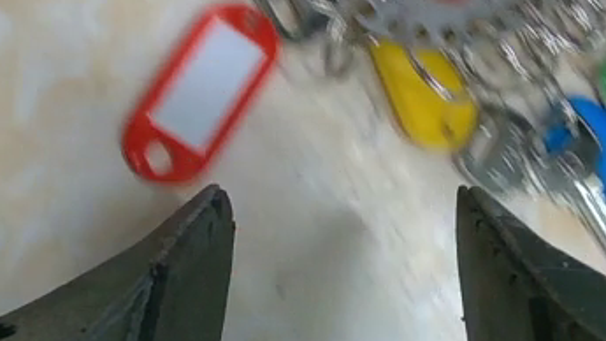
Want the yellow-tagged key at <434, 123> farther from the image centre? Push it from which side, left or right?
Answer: Left
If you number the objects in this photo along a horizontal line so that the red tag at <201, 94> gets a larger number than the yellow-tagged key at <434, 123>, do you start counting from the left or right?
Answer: Right
